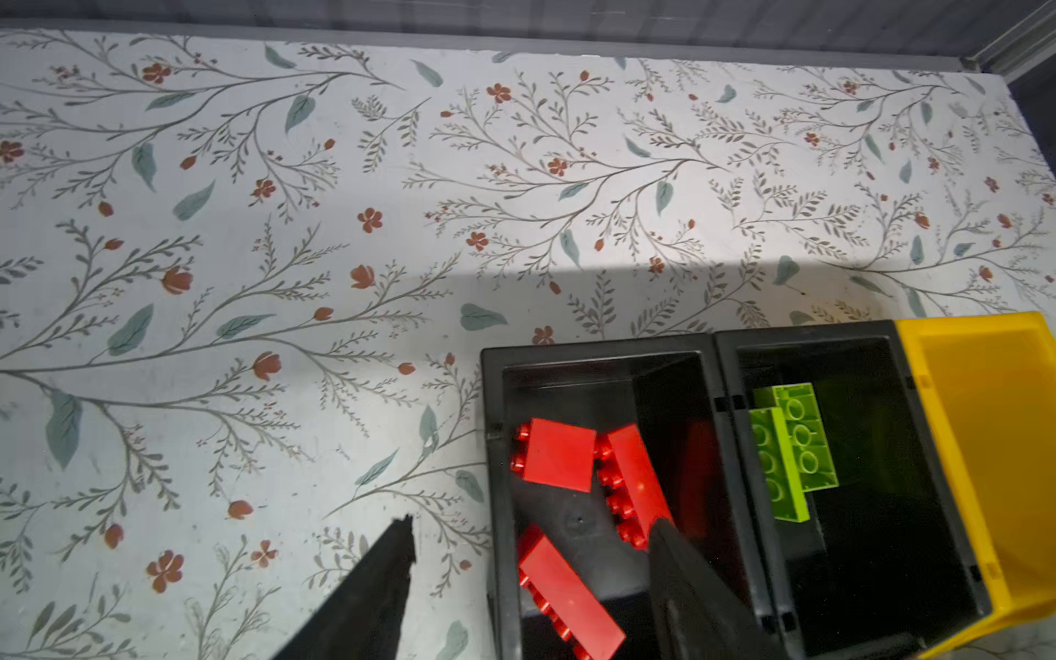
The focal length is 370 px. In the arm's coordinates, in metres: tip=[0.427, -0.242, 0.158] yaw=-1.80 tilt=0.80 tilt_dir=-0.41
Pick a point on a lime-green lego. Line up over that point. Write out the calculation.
Lime-green lego: at (793, 397)
Spot straight below the gripper: (500, 508)
Offset right in the picture ≈ 0.212 m
Offset up in the picture ≈ 0.055 m
Picture right, in the arm's axes = (cos(yaw), sin(yaw)) = (cos(-1.80), sin(-1.80)) = (-0.227, -0.974)
Picture up, in the arm's axes = (-sin(yaw), cos(yaw)) = (0.974, -0.227)
Move = offset right · picture right + offset up · picture up = 0.212 · (-0.227, -0.974) + 0.055 · (0.974, -0.227) = (0.005, -0.219) m
New position = tip + move = (0.427, -0.242) + (0.005, -0.219) = (0.432, -0.461) m
Length of the move = √(0.005² + (-0.219)²) = 0.219 m
Already lined up (within 0.02 m)? 0.219 ≥ 0.02, so no
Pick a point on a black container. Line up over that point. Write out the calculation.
Black container: at (878, 587)
Spot straight below the gripper: (500, 508)
Offset right in the picture ≈ 0.233 m
Offset up in the picture ≈ -0.053 m
Picture right, in the arm's axes = (cos(yaw), sin(yaw)) = (cos(-1.80), sin(-1.80)) = (-0.227, -0.974)
Picture up, in the arm's axes = (-sin(yaw), cos(yaw)) = (0.974, -0.227)
Move = offset right · picture right + offset up · picture up = 0.233 · (-0.227, -0.974) + (-0.053) · (0.974, -0.227) = (-0.105, -0.215) m
New position = tip + move = (0.427, -0.242) + (-0.105, -0.215) = (0.322, -0.457) m
Length of the move = √((-0.105)² + (-0.215)²) = 0.239 m
Already lined up (within 0.02 m)? 0.239 ≥ 0.02, so no
